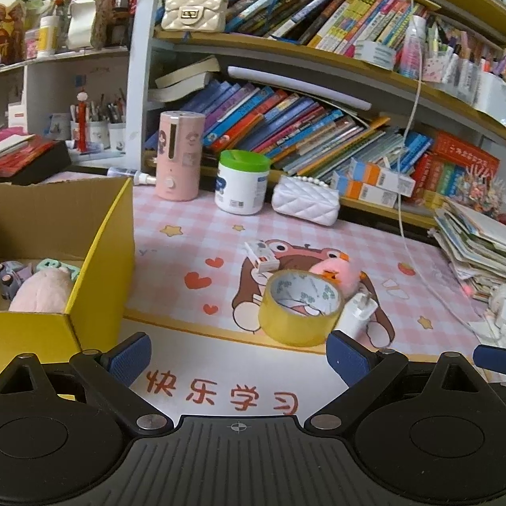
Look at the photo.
Q1. If a sonar at the camera pinged, whose echo would come back first, the white charger plug or the pink canister?
A1. the white charger plug

Q2. To make the pink plush chick as far from the camera as the white quilted pouch, which way would the pink plush chick need to move, away from the camera or toward the camera?
A2. away from the camera

Q3. To tow the white charger plug toward the nearer side edge of the picture, do you pull it right?
A3. yes

Q4. Imagine a barrier running down the left edge of the frame. Which would be nearer to it sideways, the pink plush chick or the pink canister?
A4. the pink canister

Q5. Suppose the picture is drawn on a screen starting at its top row. Which shows up first, the white quilted pouch or the white charger plug?
A5. the white quilted pouch

Q6. With one ping from a sonar on the camera, would it pick up the echo off the white charger plug before the one off the white quilted pouch?
A6. yes

